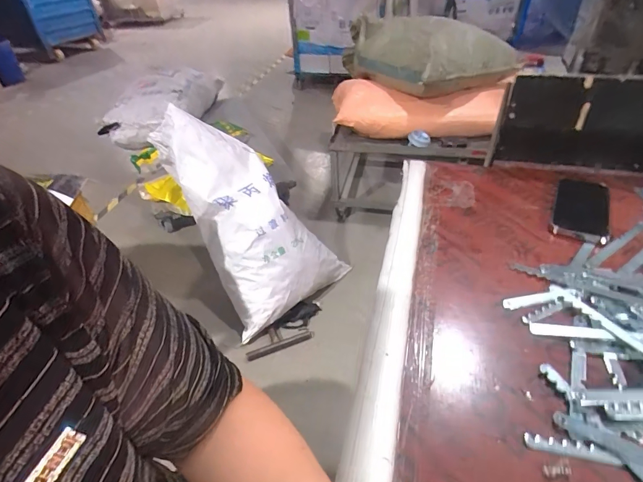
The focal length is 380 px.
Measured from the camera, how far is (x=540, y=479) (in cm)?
31.6

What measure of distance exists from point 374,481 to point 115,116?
2.192 meters

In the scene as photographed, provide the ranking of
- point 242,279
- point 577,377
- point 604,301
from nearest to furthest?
point 577,377
point 604,301
point 242,279

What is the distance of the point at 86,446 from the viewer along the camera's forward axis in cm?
17.6

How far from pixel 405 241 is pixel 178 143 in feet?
3.306

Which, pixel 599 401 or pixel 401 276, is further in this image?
pixel 401 276

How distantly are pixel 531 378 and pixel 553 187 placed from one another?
361 millimetres

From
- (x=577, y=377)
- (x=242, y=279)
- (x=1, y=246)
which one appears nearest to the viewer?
(x=1, y=246)

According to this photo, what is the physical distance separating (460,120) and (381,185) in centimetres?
67.0

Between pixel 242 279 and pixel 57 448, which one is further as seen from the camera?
pixel 242 279

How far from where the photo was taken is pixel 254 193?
1296 mm

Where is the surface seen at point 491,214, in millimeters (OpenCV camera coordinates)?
(256, -41, 577)

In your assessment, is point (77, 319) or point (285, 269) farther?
point (285, 269)

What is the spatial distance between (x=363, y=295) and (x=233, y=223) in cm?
55.8

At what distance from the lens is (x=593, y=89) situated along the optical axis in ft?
1.959

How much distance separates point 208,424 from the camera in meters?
0.297

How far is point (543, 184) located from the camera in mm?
628

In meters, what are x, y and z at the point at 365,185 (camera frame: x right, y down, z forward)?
(0.221, -0.279, 1.912)

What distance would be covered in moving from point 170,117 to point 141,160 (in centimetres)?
66.1

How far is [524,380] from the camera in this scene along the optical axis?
0.383 meters

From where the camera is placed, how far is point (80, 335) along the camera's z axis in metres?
0.178

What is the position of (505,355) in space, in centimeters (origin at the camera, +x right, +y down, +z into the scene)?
(19.5, 12.1, 40.5)

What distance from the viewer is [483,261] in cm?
50.6
